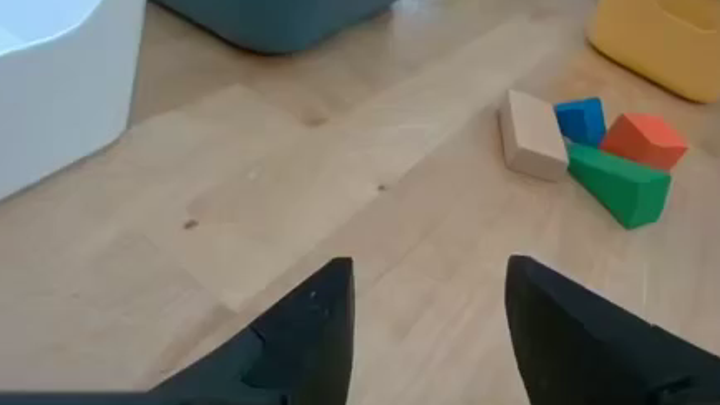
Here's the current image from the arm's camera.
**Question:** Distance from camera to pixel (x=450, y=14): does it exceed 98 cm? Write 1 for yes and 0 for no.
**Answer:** 0

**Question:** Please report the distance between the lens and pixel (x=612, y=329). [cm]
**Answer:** around 7.2 cm

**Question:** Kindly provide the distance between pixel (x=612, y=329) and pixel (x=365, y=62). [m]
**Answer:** around 0.265 m

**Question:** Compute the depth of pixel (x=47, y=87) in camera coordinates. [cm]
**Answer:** around 16.5 cm

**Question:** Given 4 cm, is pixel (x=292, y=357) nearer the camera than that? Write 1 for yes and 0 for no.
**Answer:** 0

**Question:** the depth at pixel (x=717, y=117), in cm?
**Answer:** around 41.6 cm

